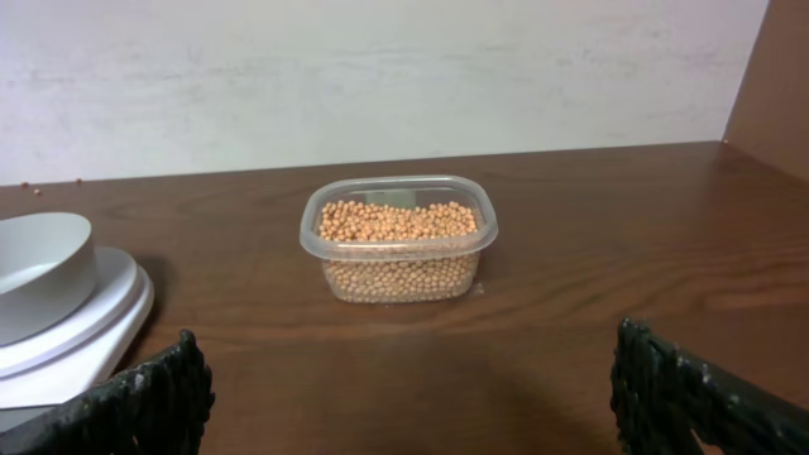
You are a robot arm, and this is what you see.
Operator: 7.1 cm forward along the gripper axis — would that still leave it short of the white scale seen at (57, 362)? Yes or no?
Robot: Yes.
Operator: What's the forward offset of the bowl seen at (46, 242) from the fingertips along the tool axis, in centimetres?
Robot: Around 22.6 cm to go.
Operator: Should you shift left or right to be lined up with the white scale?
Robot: Looks like left.
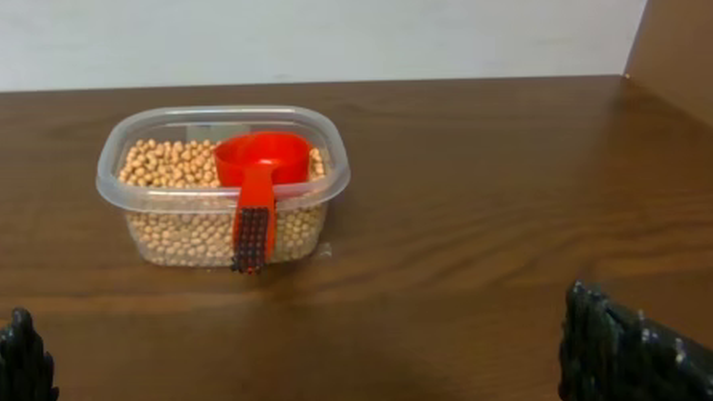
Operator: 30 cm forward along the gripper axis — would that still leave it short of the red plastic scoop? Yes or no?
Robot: No.
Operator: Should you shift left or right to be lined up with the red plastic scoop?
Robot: Looks like left.
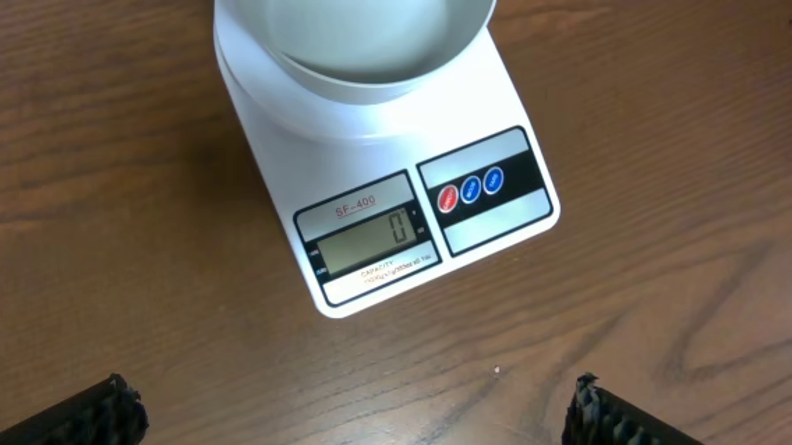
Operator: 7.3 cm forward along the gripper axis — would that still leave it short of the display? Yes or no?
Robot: Yes.
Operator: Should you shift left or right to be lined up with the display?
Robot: Looks like right.
